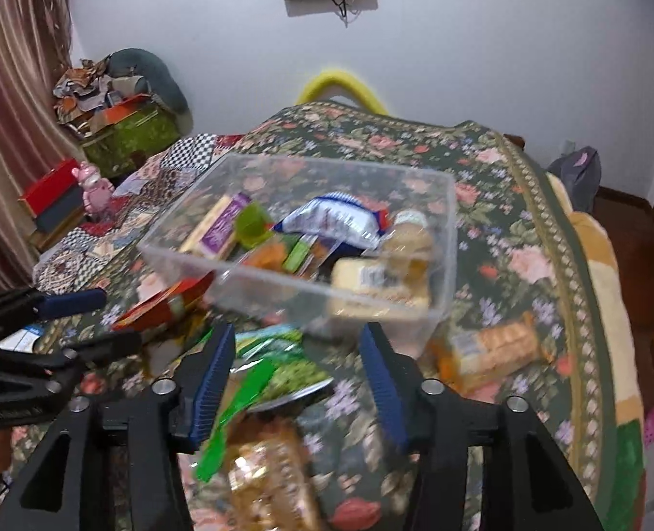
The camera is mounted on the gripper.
**Estimate the real-world distance between the point at (x=124, y=179) and the point at (x=490, y=243).**
67.4in

**distance from the point at (x=107, y=99) to the point at (x=487, y=411)?**
73.8in

**Does the point at (x=497, y=133) lie beyond 10in of the camera?**
Yep

**Looking at this photo, what's the depth of the point at (x=107, y=99)?**
43.9in

**What is the direct line distance between the point at (x=86, y=95) and the point at (x=497, y=133)?**
76.9in

